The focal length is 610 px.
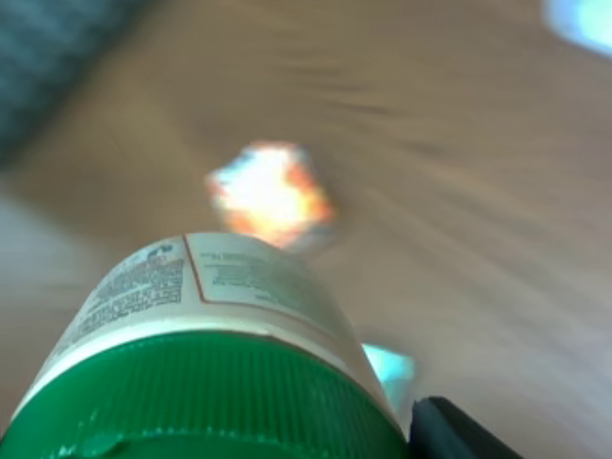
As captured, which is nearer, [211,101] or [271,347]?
[271,347]

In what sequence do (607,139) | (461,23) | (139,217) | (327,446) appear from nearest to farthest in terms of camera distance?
1. (327,446)
2. (607,139)
3. (461,23)
4. (139,217)

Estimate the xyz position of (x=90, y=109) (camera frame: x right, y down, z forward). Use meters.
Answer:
(-0.213, -0.119, 0.570)

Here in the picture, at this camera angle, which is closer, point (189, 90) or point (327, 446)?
point (327, 446)

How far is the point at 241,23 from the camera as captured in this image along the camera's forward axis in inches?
20.25

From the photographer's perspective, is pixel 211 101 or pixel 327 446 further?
pixel 211 101

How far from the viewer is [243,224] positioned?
400 mm

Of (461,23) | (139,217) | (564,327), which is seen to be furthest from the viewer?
(139,217)

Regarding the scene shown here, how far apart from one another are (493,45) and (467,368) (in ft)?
0.66

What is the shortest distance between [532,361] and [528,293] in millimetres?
35

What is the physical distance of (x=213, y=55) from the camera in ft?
1.69

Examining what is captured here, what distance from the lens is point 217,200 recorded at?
452 mm

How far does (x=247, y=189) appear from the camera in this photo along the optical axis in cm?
40.9

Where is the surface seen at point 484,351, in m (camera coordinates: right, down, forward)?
(0.091, 0.063, 0.334)

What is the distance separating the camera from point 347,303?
37.7 centimetres

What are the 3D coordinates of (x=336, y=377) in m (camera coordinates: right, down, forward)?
(0.004, 0.020, 0.085)

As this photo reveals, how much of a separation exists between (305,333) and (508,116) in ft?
1.04

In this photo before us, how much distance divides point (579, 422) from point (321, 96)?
26.0 centimetres

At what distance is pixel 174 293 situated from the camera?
0.09 meters

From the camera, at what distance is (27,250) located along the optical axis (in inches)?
21.09

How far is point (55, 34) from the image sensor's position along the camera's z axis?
20.75 inches

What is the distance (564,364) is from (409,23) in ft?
0.81
